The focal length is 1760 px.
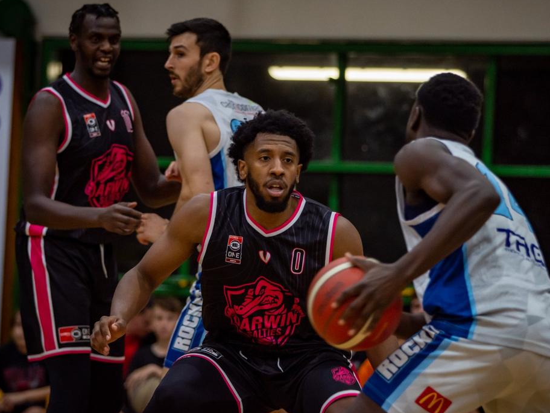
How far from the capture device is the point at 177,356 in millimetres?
7886

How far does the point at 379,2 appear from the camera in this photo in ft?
49.5

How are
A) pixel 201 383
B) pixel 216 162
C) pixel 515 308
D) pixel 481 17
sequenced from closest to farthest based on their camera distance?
pixel 515 308, pixel 201 383, pixel 216 162, pixel 481 17

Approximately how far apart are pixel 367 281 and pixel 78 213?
8.34ft

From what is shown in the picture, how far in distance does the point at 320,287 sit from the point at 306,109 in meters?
9.58

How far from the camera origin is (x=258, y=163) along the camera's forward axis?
7.42 meters

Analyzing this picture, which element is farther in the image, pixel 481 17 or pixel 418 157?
pixel 481 17

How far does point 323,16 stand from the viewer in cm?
1526

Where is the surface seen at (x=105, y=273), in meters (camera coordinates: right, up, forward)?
(-0.81, -0.32, 8.44)

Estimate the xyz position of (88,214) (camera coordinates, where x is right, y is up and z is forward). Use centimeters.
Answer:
(-83, -3, 781)

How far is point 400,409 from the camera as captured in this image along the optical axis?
18.8 feet

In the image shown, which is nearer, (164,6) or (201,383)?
(201,383)

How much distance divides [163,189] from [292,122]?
6.14ft

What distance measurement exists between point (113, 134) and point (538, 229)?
22.3 ft

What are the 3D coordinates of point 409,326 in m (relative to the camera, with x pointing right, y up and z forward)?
(0.52, -0.46, 6.82)

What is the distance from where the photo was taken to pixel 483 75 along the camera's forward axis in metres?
14.9

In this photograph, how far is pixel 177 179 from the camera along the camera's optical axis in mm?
8912

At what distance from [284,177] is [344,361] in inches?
31.5

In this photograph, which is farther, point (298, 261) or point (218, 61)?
point (218, 61)

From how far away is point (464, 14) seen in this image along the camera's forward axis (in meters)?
14.8

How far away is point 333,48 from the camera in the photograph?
1524cm

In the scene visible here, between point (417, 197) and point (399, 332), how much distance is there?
88cm

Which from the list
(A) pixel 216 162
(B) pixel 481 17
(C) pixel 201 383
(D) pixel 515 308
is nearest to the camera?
(D) pixel 515 308
